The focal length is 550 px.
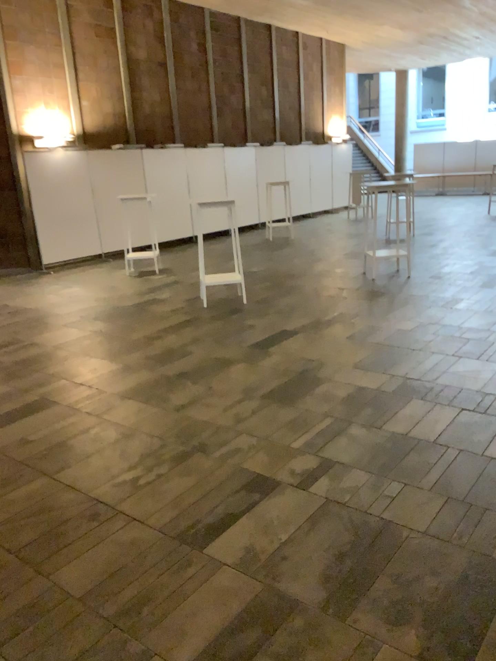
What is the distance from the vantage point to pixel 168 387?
3.91 metres

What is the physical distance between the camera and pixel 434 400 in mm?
3441

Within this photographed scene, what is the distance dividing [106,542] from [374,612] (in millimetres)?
1122

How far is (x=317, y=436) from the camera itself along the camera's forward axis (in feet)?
10.2

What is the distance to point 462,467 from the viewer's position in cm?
269

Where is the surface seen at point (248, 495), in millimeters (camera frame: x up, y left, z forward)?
(-813, -5, 2602)

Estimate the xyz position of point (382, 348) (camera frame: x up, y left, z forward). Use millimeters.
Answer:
(-200, -1069, 4359)

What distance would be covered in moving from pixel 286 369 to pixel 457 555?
82.8 inches

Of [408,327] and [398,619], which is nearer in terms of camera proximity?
[398,619]

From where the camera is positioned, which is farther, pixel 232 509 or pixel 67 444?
pixel 67 444

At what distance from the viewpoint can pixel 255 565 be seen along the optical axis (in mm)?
2139

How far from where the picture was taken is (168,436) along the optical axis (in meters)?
3.21

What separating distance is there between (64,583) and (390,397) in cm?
220

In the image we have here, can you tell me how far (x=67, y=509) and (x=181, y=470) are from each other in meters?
0.58

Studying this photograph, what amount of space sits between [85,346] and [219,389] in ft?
5.58

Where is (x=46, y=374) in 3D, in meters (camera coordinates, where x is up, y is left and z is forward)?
(-0.40, 1.57, 4.34)

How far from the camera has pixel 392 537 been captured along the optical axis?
2.25m

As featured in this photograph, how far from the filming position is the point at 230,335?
493 cm

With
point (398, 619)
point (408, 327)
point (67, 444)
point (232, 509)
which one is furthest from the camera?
point (408, 327)

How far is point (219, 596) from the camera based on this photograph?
6.56 ft

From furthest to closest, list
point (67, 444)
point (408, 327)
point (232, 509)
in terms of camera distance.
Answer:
point (408, 327), point (67, 444), point (232, 509)

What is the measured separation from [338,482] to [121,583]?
1093 mm
